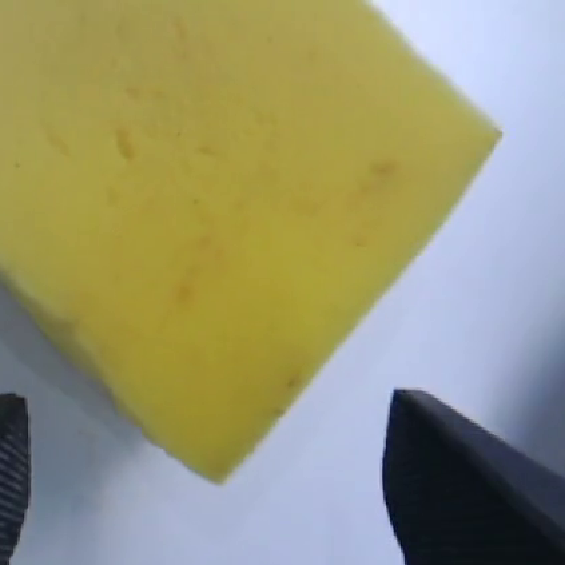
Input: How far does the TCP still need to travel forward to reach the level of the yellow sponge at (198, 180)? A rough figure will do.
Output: The remaining forward travel before the fingers are even with the yellow sponge at (198, 180) is 0.04 m.
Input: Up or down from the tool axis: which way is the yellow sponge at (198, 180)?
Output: To aim directly at the yellow sponge at (198, 180), the end effector must shift, in its own frame, up.
